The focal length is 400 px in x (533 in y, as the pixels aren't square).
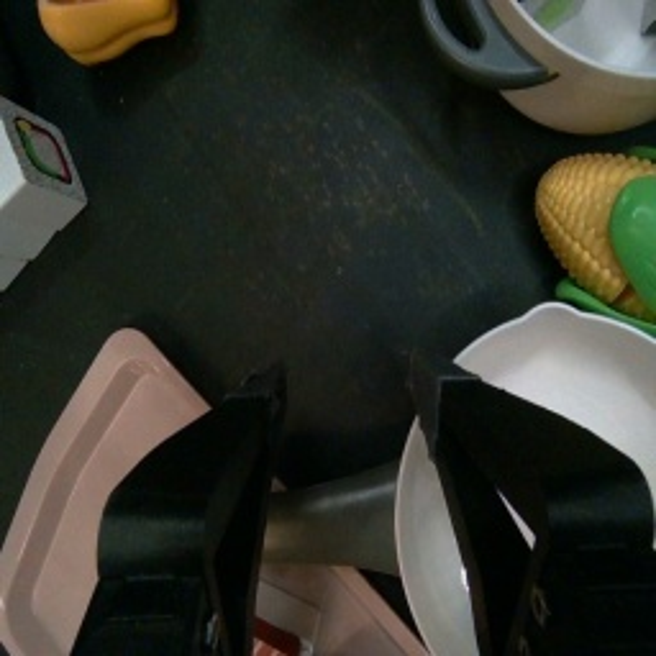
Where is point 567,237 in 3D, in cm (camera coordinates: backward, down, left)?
(-14.6, -2.7, -8.7)

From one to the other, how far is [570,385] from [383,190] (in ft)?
0.329

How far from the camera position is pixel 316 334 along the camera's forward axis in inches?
7.51

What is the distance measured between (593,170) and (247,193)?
14.6cm

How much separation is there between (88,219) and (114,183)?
0.021 meters

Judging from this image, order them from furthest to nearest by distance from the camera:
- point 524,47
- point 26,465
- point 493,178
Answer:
point 26,465, point 493,178, point 524,47

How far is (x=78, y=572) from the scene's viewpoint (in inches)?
8.46

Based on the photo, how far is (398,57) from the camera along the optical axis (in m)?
0.183

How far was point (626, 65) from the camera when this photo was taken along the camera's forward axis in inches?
6.40

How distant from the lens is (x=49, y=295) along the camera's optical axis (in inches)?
8.83

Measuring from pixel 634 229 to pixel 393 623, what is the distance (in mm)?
147

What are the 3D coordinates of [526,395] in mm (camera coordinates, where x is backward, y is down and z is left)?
(-168, 18, -83)

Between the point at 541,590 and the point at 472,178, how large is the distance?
0.135 m

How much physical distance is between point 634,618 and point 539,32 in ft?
0.383

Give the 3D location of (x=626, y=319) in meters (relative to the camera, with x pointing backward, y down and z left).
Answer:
(-0.139, -0.005, -0.104)

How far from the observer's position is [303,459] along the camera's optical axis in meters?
0.192

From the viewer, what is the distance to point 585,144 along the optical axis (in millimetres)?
166

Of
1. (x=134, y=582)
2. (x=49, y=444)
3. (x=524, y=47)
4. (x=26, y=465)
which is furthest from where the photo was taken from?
(x=26, y=465)

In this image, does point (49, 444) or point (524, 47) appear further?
point (49, 444)

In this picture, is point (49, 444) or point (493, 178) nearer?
point (493, 178)

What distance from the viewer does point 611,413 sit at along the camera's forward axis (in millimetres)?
159

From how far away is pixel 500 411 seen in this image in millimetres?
100

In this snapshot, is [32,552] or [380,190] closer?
[380,190]
